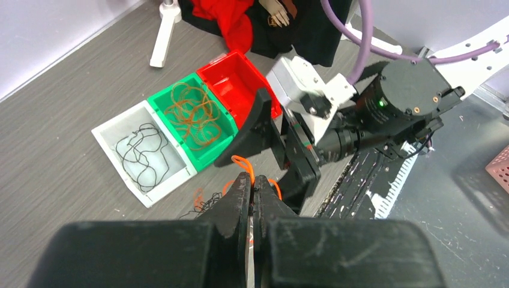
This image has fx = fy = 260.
Q: Suppose the photo fades out column by column, beginning on the right. Is the white plastic bin at (x=117, y=134) gone before the middle of the picture?
A: No.
Q: If the white plastic bin at (x=117, y=134) were pushed to the left in the image, would it end up nearer the photo's centre?
A: No.
